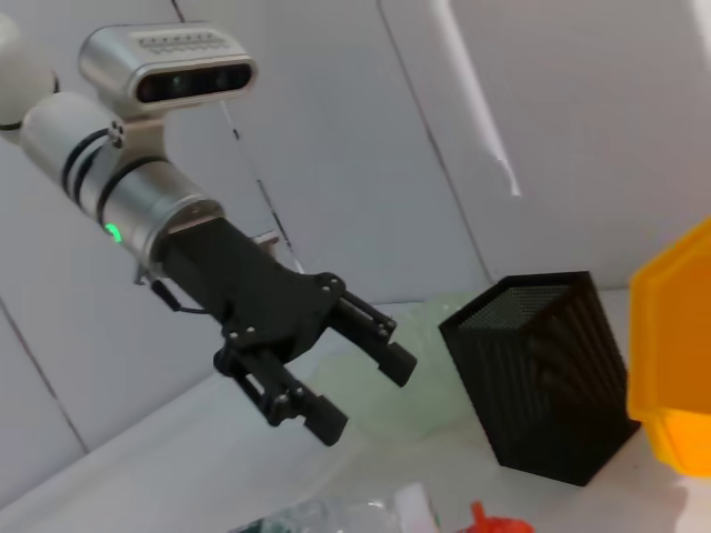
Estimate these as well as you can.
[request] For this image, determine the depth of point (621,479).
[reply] About 16 in.
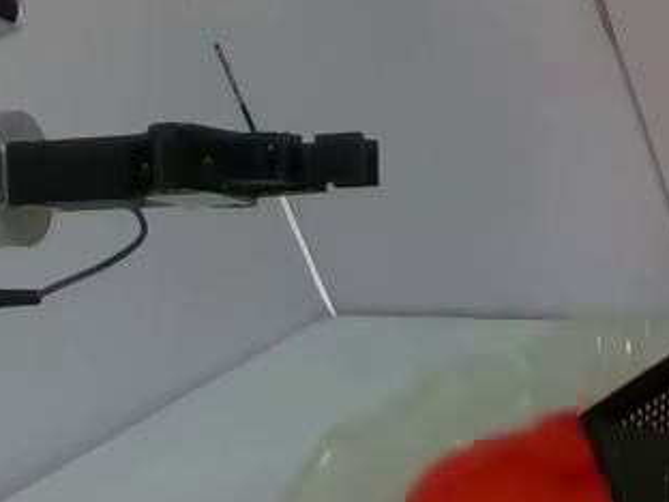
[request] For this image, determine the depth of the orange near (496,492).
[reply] About 20 in.
